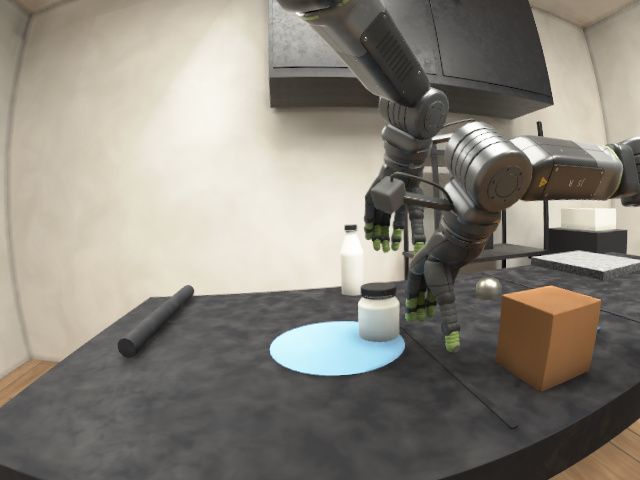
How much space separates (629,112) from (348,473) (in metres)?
3.512

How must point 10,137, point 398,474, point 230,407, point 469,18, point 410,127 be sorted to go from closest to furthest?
point 398,474 → point 230,407 → point 410,127 → point 469,18 → point 10,137

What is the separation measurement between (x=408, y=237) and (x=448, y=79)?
992 millimetres

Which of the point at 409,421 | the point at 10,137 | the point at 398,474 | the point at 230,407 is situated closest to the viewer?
the point at 398,474

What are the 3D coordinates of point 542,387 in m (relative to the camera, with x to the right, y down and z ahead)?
(0.260, 0.173, 0.299)

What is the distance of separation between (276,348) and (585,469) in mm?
1269

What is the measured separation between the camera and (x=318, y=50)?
140.9 centimetres

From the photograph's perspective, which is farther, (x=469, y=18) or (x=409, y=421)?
(x=469, y=18)

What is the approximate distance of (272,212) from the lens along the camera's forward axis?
192.2 cm

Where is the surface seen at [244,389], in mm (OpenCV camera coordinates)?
(-96, 191, 385)

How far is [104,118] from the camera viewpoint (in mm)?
1728

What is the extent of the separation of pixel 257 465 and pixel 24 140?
267.2 cm

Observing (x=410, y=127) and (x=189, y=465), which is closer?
(x=189, y=465)

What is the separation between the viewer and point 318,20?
0.240 metres

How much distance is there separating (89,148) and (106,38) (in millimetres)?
814

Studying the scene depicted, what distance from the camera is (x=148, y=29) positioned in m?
1.707

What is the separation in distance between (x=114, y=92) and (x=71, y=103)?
0.361 metres

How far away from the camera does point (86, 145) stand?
1.725m

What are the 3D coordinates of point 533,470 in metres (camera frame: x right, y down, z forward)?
(0.216, 0.233, 0.227)

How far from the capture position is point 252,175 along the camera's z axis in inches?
74.38

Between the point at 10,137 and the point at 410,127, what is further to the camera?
the point at 10,137

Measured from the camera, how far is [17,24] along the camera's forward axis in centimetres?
139.2

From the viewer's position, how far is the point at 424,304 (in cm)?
46.6
